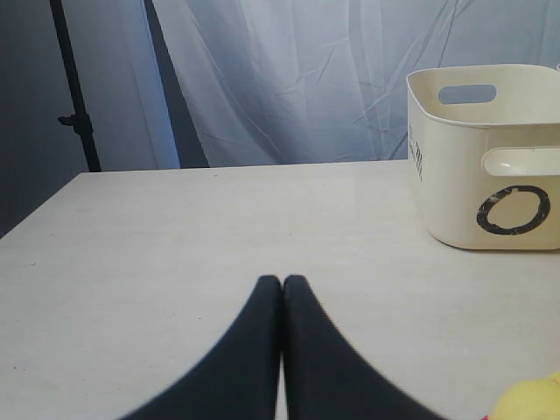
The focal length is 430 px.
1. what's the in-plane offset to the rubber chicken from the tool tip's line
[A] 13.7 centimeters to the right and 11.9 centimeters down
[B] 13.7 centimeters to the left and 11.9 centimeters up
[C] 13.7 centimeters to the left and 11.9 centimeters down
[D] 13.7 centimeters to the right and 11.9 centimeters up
[A]
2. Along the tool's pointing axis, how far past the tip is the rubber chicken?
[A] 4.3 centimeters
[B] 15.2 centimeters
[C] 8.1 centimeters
[C]
